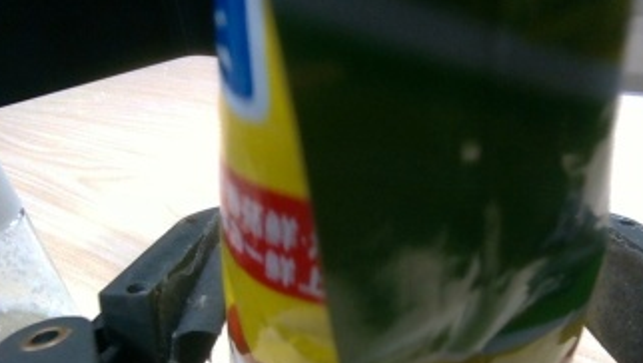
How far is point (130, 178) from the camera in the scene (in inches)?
14.27

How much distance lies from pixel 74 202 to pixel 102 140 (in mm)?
132

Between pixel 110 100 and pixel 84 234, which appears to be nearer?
pixel 84 234

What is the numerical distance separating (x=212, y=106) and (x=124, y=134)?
3.84 inches

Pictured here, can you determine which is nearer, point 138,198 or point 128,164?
point 138,198

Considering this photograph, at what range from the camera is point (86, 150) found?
0.436 meters

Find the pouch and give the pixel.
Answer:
(418, 208)

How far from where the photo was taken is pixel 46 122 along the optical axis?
0.541m

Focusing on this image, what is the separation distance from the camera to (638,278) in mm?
69

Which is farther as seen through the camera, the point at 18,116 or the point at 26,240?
the point at 18,116

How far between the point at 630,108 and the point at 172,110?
463mm

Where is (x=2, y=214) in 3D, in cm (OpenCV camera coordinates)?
(-10.4, 1.1, 15.1)

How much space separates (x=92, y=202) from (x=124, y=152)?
9.5 cm

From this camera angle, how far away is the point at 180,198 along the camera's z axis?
0.320 metres

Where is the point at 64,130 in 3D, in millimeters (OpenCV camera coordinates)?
(-278, -55, 501)

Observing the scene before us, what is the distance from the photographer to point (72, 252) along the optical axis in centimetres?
27.7

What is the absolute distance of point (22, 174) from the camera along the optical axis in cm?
40.4

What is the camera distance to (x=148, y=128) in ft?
1.534
